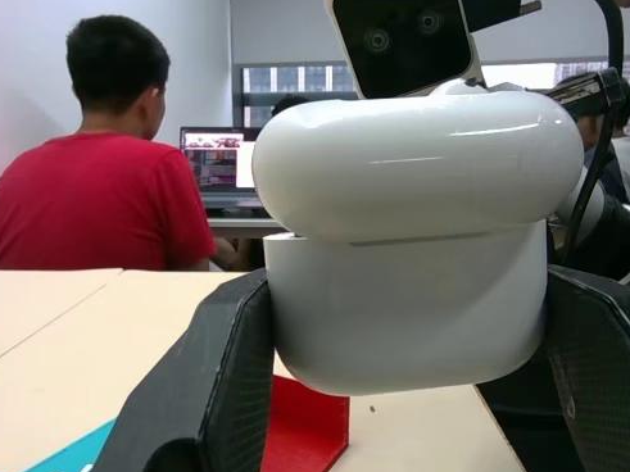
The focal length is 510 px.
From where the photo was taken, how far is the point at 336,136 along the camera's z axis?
75 mm

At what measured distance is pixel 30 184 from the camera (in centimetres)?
92.8

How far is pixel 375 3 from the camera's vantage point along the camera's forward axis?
0.563ft

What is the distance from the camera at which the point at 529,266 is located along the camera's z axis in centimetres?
8.4

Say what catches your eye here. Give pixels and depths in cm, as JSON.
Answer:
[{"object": "white case", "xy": [404, 257], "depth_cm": 8.4}]

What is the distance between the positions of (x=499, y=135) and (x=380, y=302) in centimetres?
3.3

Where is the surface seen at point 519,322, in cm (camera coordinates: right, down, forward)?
(3.6, 1.5, 8.5)

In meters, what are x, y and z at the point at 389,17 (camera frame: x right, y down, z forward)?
(0.026, -0.076, 0.174)

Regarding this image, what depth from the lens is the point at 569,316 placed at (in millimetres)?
81

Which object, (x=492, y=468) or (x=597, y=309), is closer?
(x=597, y=309)

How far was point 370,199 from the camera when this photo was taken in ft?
0.250

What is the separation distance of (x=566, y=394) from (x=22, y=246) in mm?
988

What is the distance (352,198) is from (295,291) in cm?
2.2

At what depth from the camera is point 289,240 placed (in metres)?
0.087

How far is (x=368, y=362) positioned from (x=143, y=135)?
3.245ft

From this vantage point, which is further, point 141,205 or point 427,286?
point 141,205

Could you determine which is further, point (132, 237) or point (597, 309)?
point (132, 237)

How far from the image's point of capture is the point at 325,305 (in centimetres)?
8.7
